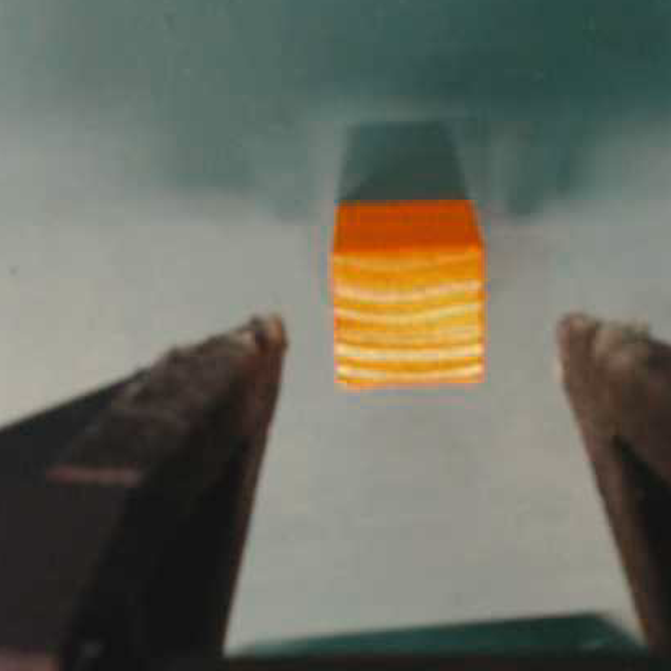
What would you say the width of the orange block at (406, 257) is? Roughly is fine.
Probably around 24 millimetres.

